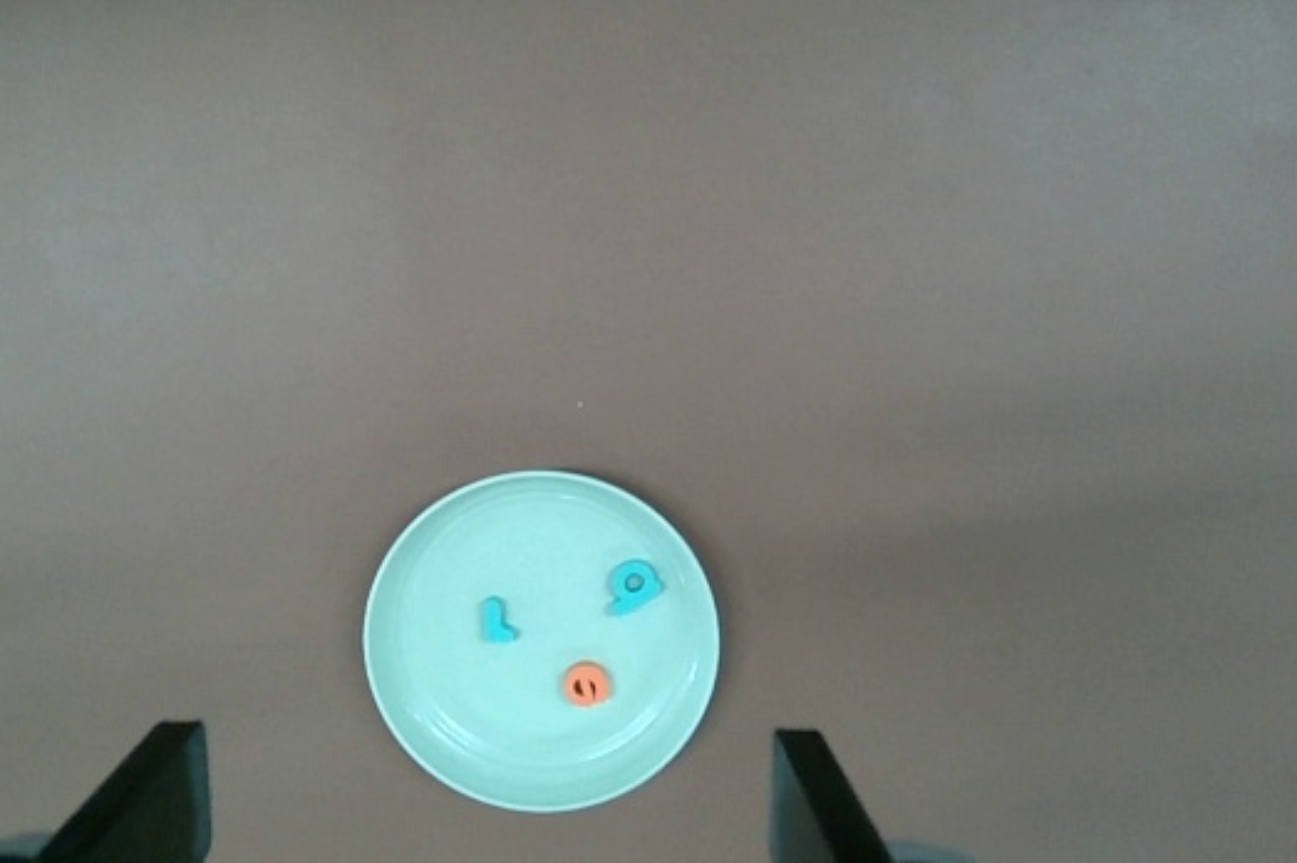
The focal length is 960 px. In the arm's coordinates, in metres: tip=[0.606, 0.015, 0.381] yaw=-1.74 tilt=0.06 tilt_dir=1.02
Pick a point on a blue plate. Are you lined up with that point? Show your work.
Blue plate: pixel (541, 638)
Spot straight below the gripper: (575, 443)
Offset right in the image ≈ -0.020 m
Offset up in the image ≈ -0.114 m
Image right, in the arm's axes = (cos(yaw), sin(yaw)) = (cos(-1.74), sin(-1.74)) = (-0.168, -0.986)
Image up, in the arm's axes = (-sin(yaw), cos(yaw)) = (0.986, -0.168)
Move = offset right * image right + offset up * image up = -0.020 * (-0.168, -0.986) + (-0.114) * (0.986, -0.168) = (-0.109, 0.039) m
New position = tip + move = (0.606, 0.015) + (-0.109, 0.039) = (0.497, 0.054) m
Length of the move = sqrt((-0.109)^2 + 0.039^2) = 0.116 m
Lined up (within 0.02 m)? 0.116 >= 0.02, so no
